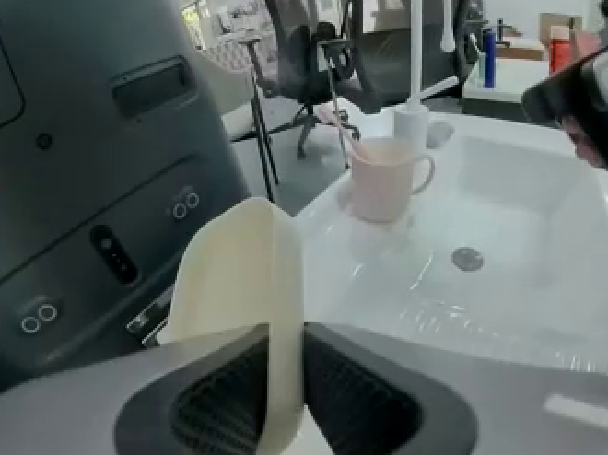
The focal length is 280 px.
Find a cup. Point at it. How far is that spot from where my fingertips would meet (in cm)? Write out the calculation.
Where the fingertips would meet: at (309, 319), depth ~ 11.0 cm
Cup: at (384, 164), depth ~ 32.5 cm
Ahead = object depth - fingertip depth = 32.5 - 11.0 = 21.5 cm
Right of the fingertips ~ 10.5 cm
Down from the fingertips ~ -8.6 cm
Distance = sqrt(ahead**2 + right**2 + down**2) = sqrt(21.5**2 + 10.5**2 + (-8.6)**2) = 25.4 cm
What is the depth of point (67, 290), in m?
0.257
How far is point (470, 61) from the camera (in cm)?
93.5
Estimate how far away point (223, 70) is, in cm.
84.7
